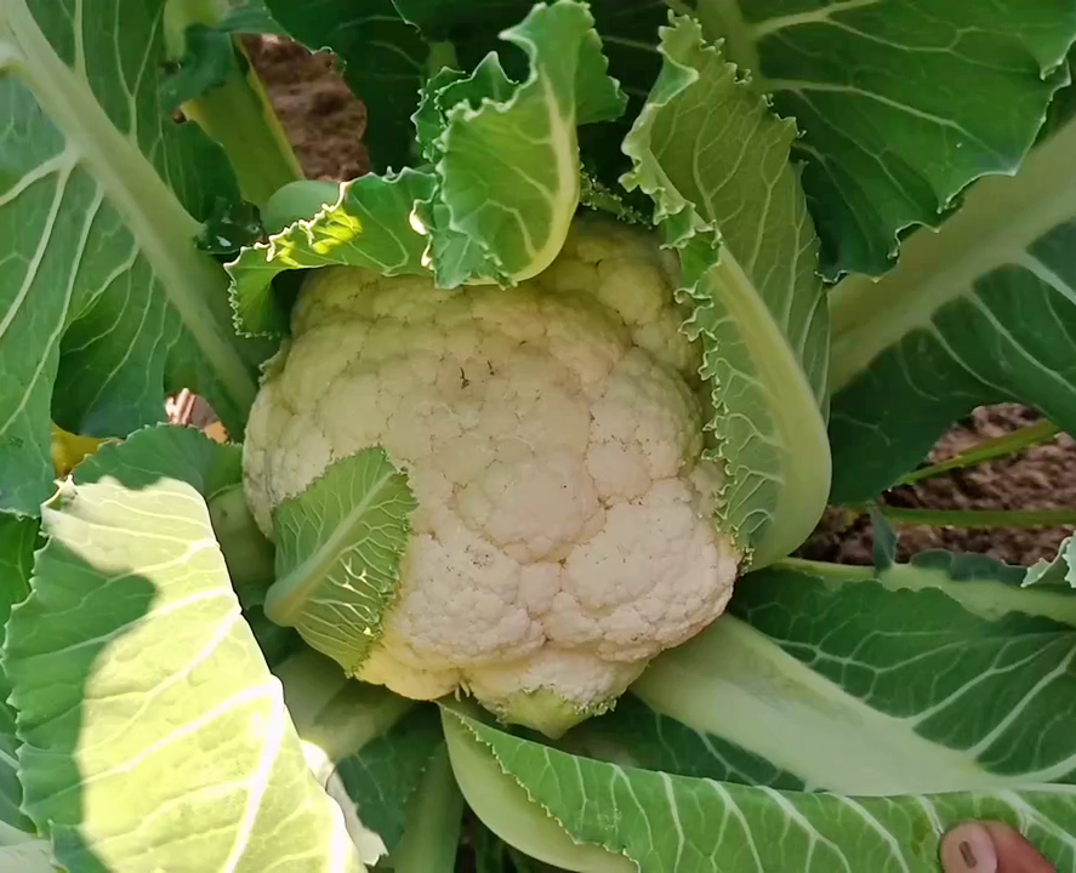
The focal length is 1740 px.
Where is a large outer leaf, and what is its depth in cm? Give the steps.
Position in the image: (745, 285)
Edge pixels: (687, 18), (793, 547)
Size in pixels = √((793 - 687)² + (547 - 18)²) = 540 px
True size ≈ 14.8 cm
Depth = focal length × true size / size in pixels = 1740 × 14.8 / 540 = 47.7 cm
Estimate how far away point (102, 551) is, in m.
0.459
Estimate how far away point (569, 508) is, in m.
0.499
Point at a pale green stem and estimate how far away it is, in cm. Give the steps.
Position in the image: (989, 450)
Edge pixels: (900, 481), (1058, 427)
Size in pixels = √((1058 - 900)² + (481 - 427)²) = 167 px
True size ≈ 6.7 cm
Depth = focal length × true size / size in pixels = 1740 × 6.7 / 167 = 69.8 cm
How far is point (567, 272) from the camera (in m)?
0.515
